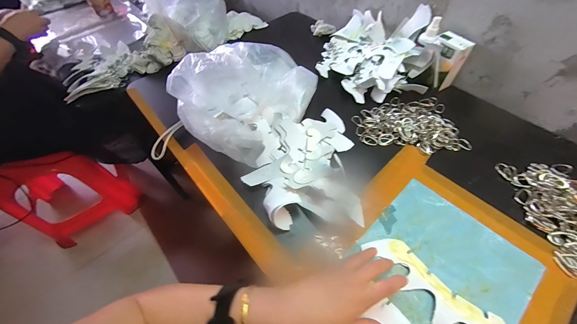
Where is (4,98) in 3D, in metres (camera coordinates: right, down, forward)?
(-0.846, -0.191, 0.732)

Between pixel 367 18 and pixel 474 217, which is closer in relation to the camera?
pixel 474 217

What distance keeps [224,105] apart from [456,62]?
503 millimetres

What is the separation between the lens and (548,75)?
0.464m

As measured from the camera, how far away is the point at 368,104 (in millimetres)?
563

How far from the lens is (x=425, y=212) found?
0.410 metres

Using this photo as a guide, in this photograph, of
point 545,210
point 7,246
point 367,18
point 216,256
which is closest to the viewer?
point 545,210

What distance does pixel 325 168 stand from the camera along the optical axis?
46.0 cm

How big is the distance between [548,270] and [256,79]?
565mm

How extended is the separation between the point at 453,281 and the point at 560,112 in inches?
16.57

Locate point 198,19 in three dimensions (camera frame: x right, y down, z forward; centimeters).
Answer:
(-25.7, -40.8, 70.0)

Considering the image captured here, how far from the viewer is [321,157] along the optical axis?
1.554 ft

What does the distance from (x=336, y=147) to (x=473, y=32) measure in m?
0.378

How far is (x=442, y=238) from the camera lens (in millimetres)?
383

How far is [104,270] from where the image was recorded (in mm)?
1172

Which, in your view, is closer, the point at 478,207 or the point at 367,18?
the point at 478,207

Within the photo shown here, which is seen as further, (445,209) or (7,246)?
(7,246)

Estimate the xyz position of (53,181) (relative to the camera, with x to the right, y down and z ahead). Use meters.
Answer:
(-1.316, 0.109, 1.375)

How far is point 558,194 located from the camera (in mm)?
399

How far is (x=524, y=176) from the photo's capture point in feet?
1.418

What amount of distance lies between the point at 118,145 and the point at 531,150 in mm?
1469

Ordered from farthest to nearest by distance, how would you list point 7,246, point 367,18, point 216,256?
point 7,246, point 216,256, point 367,18

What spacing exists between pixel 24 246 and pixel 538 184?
1.899m
